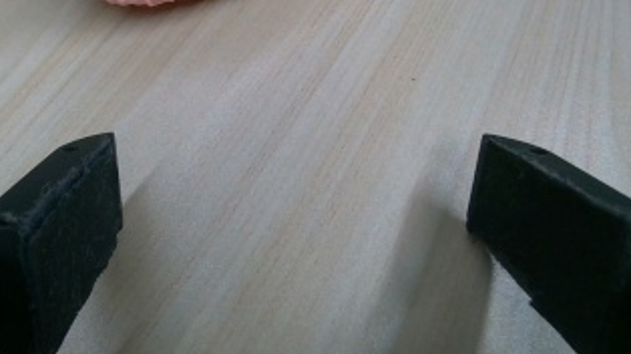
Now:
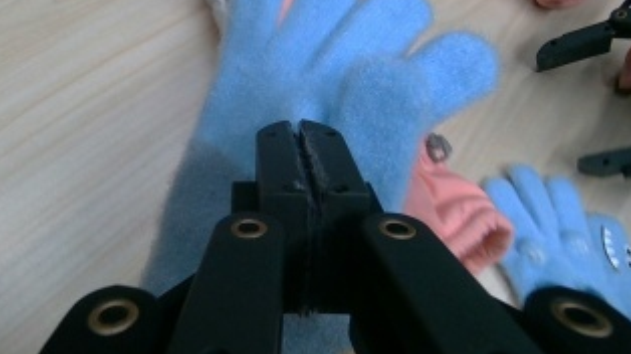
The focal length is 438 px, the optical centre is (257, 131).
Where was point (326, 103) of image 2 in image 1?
out of view
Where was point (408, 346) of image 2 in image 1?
on the gripper
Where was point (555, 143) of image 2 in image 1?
out of view
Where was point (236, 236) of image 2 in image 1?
on the gripper
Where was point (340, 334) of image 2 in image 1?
out of view
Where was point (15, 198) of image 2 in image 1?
out of view
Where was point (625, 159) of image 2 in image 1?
out of view
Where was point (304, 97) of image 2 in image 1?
out of view
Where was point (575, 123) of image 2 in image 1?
out of view
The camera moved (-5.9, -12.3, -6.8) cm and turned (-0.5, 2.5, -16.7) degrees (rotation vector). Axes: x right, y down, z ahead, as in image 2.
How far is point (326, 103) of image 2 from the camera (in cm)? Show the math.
In image 1: out of view, so can't triangulate
Depth by eye: about 11.6 cm
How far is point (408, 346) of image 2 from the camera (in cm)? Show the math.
In image 1: it moves with the camera, so can't triangulate
Depth by eye: about 5.5 cm
